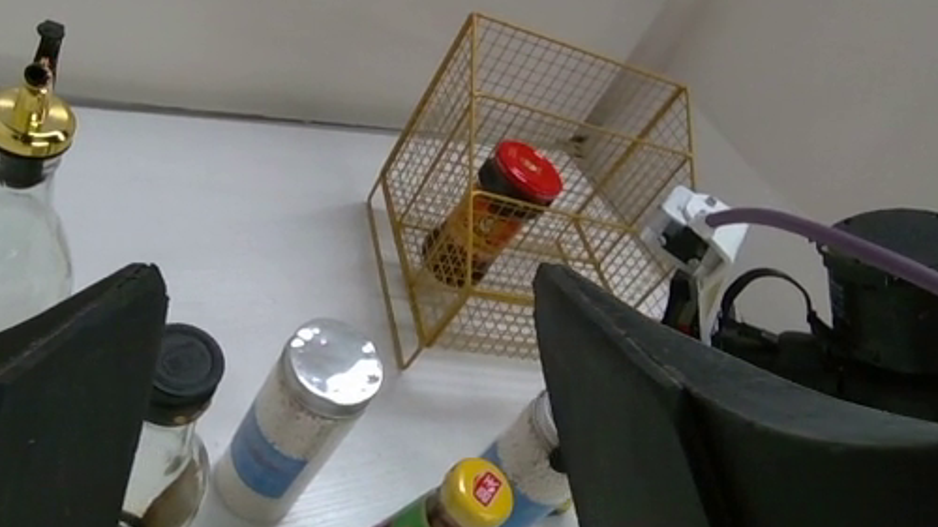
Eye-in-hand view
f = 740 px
What depth does the camera see the red-capped dark jar at x=518, y=182 at? Answer in cm. -> 59.9cm
What depth does the camera see the silver-lidded can at x=327, y=376 at? Answer in cm. -> 40.3cm
Determine the physical width of the silver-lidded can at x=327, y=376. Answer in cm. -> 5.4cm
Tell me how long the red-capped dark jar at x=518, y=182 is, end to end. Answer in cm. -> 14.6cm
